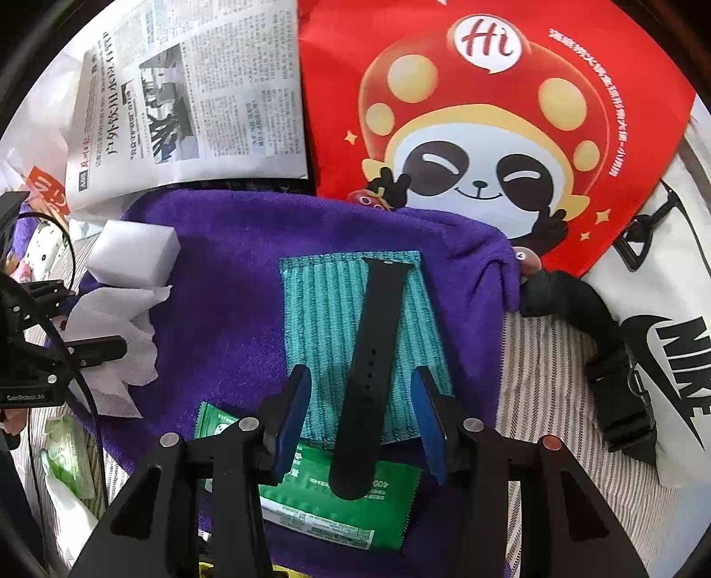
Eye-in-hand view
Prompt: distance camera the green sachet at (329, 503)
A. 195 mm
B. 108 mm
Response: B. 108 mm

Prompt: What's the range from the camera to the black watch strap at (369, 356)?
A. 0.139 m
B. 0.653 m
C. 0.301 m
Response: A. 0.139 m

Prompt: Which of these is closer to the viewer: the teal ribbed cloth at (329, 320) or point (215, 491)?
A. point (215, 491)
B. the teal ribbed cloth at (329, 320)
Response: A. point (215, 491)

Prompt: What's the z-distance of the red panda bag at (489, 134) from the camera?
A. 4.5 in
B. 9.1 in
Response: A. 4.5 in

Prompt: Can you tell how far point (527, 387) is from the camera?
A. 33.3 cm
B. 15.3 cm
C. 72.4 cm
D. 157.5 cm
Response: B. 15.3 cm

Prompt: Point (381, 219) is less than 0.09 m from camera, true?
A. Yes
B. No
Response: B. No

